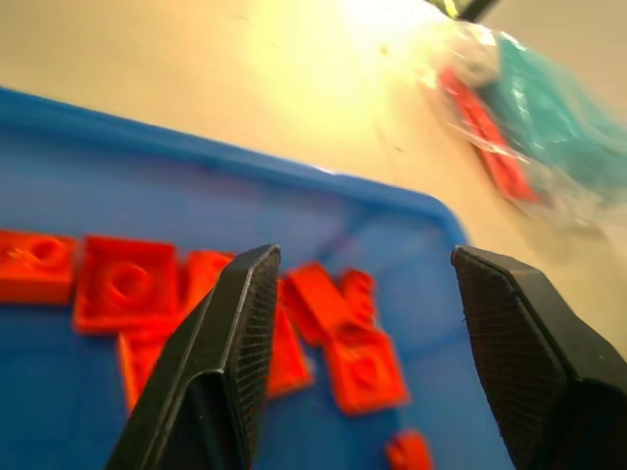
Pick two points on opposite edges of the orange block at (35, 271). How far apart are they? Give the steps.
Physical size ≈ 2.3 cm
Edge pixels: (34, 304), (38, 234)
Apparent size = √((38 - 34)² + (304 - 234)²) = 70 px
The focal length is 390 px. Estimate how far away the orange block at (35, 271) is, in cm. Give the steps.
Distance = focal length · physical size / apparent size = 390 · 2.3 / 70 = 12.8 cm
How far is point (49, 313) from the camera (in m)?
0.124
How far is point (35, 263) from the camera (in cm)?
11.6
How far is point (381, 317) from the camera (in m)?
0.187
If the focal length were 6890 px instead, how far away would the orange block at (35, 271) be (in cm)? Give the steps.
Distance = focal length · physical size / apparent size = 6890 · 2.3 / 70 = 226.4 cm
